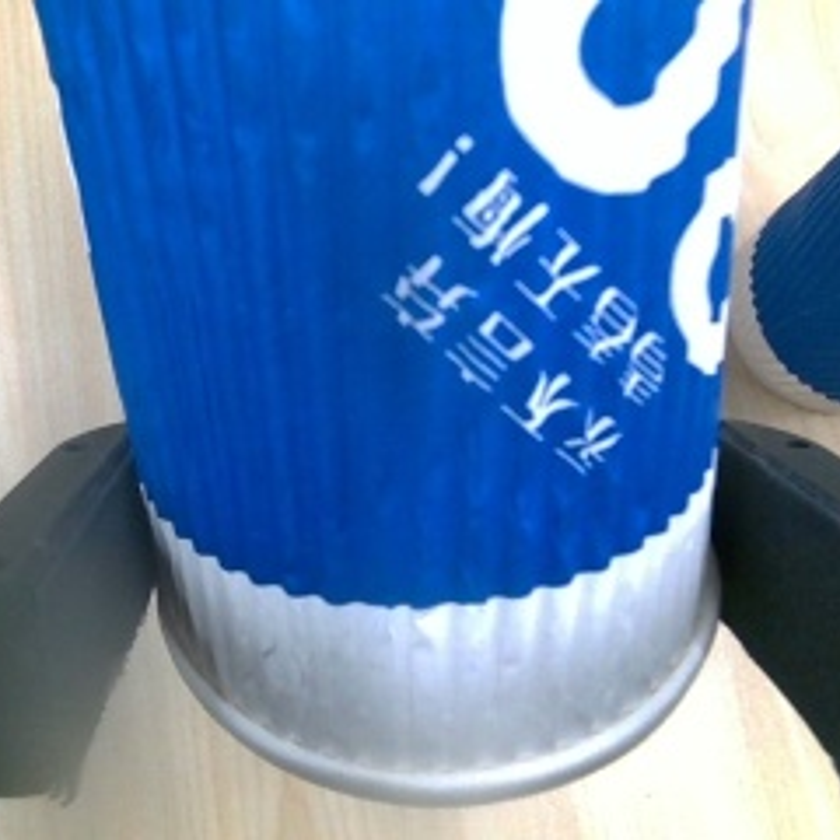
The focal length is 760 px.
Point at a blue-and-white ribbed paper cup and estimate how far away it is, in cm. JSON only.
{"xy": [411, 187], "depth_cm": 5.2}
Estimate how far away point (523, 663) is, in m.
0.070
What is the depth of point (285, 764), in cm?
7.7
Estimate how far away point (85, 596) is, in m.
0.075
